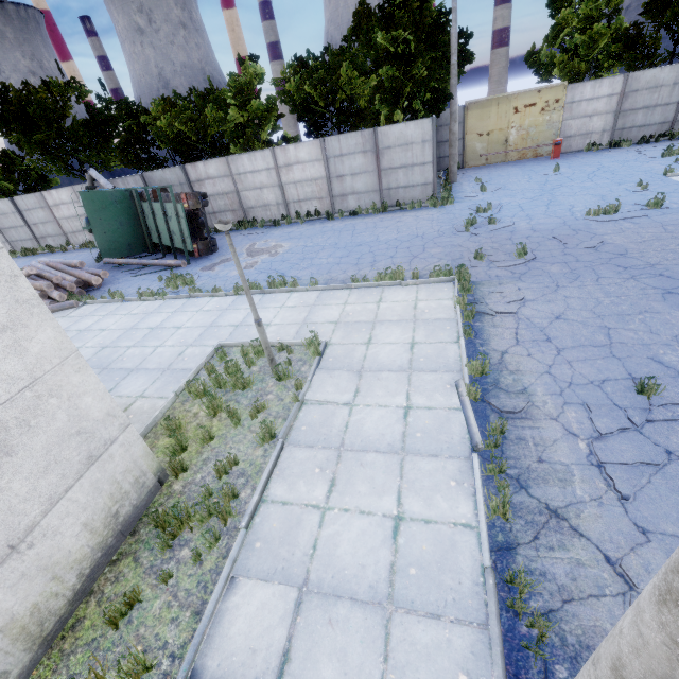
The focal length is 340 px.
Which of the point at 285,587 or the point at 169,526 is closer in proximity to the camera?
the point at 285,587

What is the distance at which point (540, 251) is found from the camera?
412 inches

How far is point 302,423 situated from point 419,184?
50.8ft

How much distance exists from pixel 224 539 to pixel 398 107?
66.8ft

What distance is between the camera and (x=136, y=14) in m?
78.7

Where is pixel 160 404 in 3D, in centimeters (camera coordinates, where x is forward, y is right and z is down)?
(735, -387, 141)

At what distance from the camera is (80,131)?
896 inches

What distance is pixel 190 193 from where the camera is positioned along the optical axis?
14.9 metres

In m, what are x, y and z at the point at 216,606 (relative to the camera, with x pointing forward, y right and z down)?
(3.97, -1.43, 3.12)

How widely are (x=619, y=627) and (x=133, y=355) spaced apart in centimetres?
1052

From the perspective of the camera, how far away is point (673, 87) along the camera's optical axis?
19375 millimetres

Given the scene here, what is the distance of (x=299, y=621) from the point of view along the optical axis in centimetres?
367

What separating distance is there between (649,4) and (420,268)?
86.0 feet

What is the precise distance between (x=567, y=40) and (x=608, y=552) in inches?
1482

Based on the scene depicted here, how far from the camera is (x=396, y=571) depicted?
3955 mm

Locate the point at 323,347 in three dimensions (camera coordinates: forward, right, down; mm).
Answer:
(7895, -382, 185)

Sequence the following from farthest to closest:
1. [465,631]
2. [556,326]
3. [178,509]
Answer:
[556,326], [178,509], [465,631]

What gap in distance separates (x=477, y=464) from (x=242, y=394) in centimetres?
470

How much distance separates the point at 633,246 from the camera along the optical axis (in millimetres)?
9688

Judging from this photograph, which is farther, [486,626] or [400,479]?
[400,479]

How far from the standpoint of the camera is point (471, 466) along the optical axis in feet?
16.1

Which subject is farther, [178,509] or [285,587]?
[178,509]

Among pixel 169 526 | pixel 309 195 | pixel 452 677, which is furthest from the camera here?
pixel 309 195
